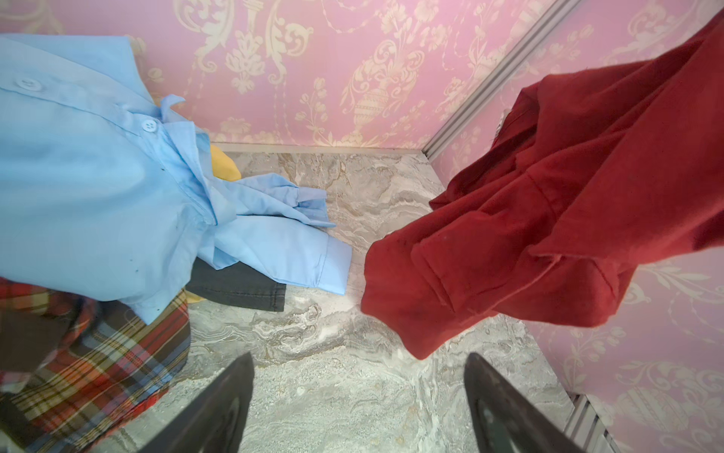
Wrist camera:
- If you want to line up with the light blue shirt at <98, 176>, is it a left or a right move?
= left
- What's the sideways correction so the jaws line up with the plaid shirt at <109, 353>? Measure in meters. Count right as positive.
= -0.236
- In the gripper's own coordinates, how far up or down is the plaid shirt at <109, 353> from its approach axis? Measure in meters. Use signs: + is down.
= 0.125
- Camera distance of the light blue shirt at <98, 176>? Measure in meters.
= 0.207
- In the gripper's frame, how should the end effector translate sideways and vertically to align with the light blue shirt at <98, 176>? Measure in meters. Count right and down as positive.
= -0.211, -0.026
